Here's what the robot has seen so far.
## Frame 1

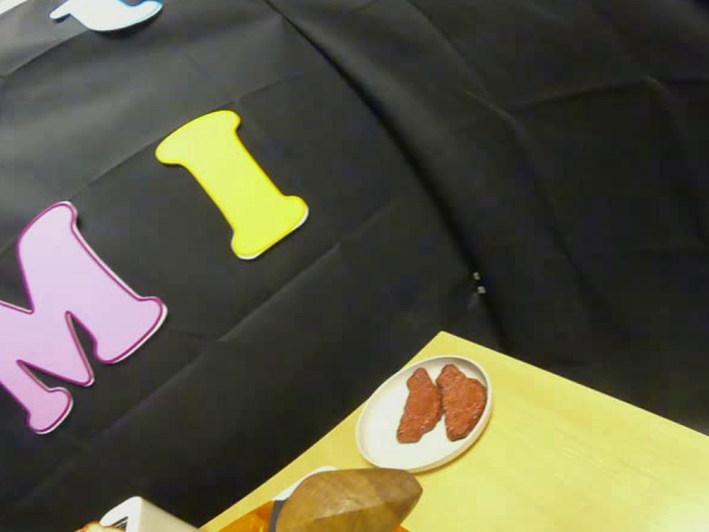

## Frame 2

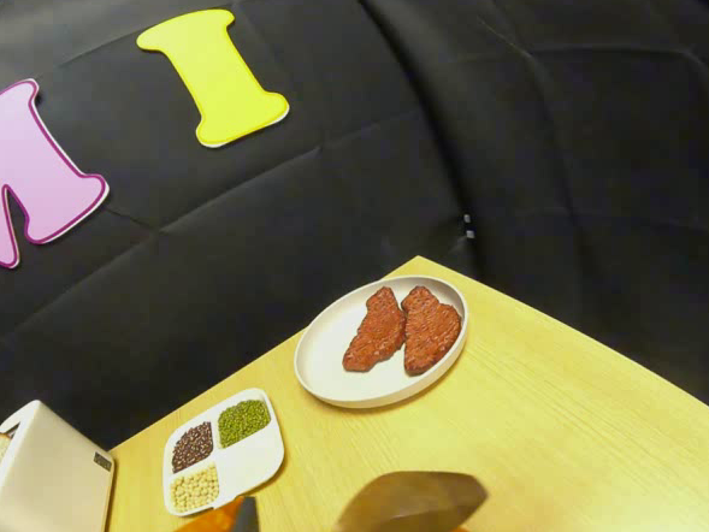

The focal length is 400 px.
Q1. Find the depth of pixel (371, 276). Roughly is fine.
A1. 741 mm

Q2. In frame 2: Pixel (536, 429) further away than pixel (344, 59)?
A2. nope

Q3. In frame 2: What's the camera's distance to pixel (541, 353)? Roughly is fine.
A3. 322 mm

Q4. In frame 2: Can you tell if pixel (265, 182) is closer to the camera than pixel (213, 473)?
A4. nope

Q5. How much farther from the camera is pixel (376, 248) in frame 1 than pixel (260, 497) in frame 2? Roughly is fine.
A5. 523 mm

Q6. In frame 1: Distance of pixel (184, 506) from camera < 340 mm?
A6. nope

